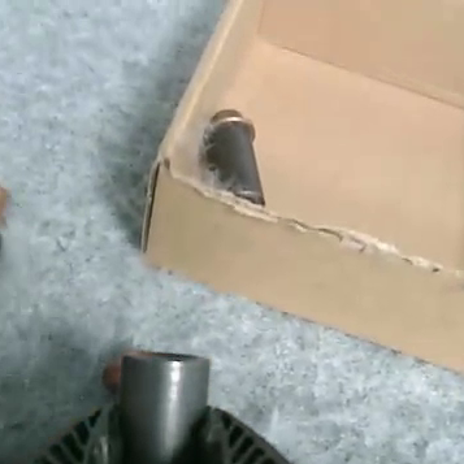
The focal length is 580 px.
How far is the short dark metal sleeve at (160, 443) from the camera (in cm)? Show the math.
Actual size ≈ 1.6 cm
Opposite edges: (120, 440), (197, 447)
Size in pixels = √((197 − 120)² + (447 − 440)²) = 77 px
Depth = focal length × actual size ÷ size in pixels = 580 × 1.6 ÷ 77 = 12.1 cm
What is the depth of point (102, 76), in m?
0.27
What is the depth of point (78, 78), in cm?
26.6
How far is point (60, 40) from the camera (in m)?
0.28
